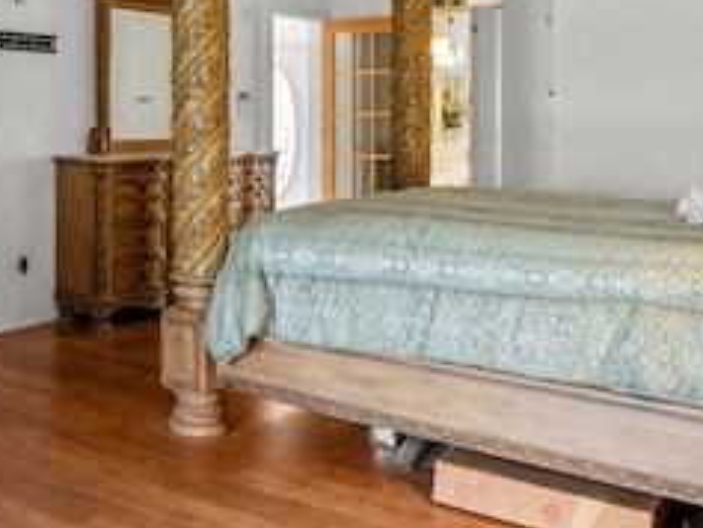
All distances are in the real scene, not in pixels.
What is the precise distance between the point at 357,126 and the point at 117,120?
112 inches

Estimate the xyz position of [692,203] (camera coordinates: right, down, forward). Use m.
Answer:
(1.22, -0.25, 3.51)

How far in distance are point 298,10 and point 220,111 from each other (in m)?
4.09

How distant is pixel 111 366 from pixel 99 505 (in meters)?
1.57

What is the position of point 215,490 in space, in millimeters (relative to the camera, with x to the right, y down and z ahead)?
(-467, 727, 3001)

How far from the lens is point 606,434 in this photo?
9.24ft

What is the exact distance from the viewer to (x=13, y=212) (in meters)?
4.84

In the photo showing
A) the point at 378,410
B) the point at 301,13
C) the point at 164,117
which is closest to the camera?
the point at 378,410

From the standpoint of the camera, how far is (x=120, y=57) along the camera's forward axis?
5284 millimetres

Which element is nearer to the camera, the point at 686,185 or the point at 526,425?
the point at 526,425

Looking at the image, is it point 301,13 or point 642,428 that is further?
point 301,13

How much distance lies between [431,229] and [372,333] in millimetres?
406

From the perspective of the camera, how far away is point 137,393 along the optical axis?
393 centimetres

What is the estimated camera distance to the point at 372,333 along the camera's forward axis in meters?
3.12

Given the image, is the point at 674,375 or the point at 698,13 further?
the point at 698,13

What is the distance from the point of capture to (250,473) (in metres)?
3.17

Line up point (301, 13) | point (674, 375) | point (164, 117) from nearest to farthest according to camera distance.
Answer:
point (674, 375) < point (164, 117) < point (301, 13)

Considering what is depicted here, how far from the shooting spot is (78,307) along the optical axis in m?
5.03

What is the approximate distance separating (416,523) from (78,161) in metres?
2.99

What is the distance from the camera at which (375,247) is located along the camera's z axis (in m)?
3.11

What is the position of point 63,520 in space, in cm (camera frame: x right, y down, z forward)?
(-88, 76, 269)

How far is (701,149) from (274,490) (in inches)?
154

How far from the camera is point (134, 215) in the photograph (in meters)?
5.10
